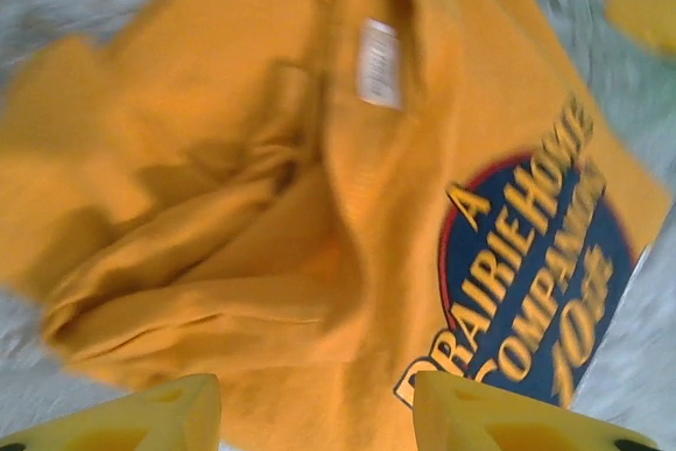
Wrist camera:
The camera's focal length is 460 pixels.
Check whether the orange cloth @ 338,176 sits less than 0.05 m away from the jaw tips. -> No
